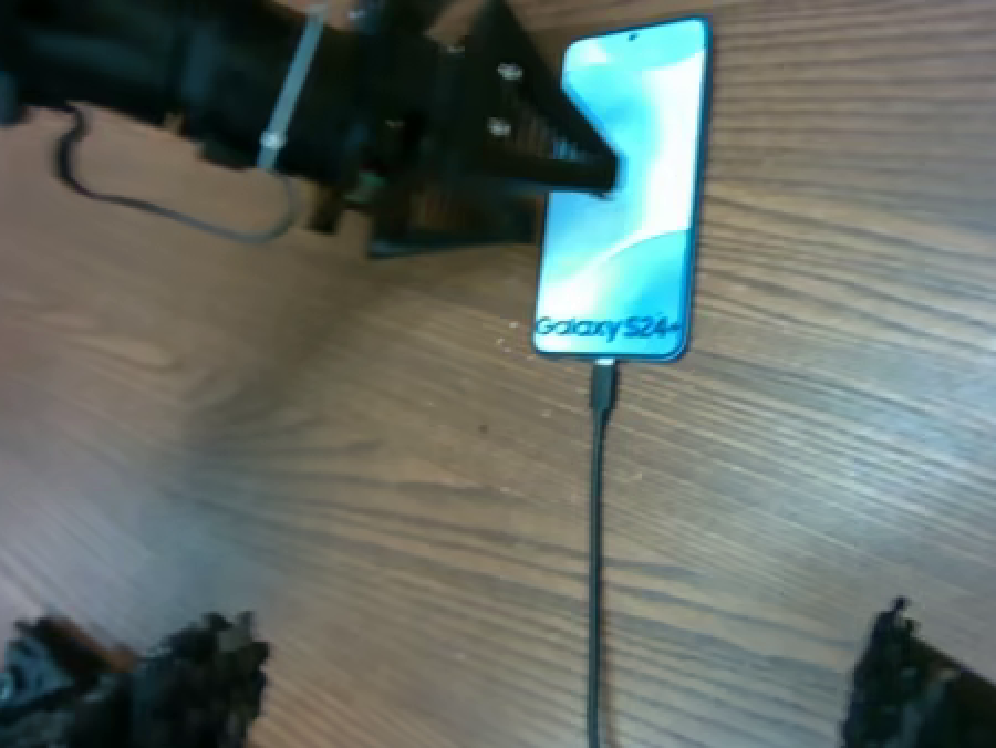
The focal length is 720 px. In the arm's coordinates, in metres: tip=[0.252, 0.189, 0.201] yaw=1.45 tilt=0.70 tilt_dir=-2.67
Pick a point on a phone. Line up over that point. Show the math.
Phone: at (618, 242)
Where the gripper would land: (794, 552)
Offset right in the picture ≈ -0.072 m
Offset up in the picture ≈ 0.136 m
Picture right, in the arm's axes = (cos(yaw), sin(yaw)) = (cos(1.45), sin(1.45)) = (0.121, 0.993)
Picture up, in the arm's axes = (-sin(yaw), cos(yaw)) = (-0.993, 0.121)
Move = offset right × picture right + offset up × picture up = -0.072 × (0.121, 0.993) + 0.136 × (-0.993, 0.121) = (-0.144, -0.055) m
New position = tip + move = (0.252, 0.189) + (-0.144, -0.055) = (0.108, 0.134) m
Length of the move = √((-0.144)² + (-0.055)²) = 0.154 m
Lined up before the move (within 0.02 m)? 0.154 ≥ 0.02, so no
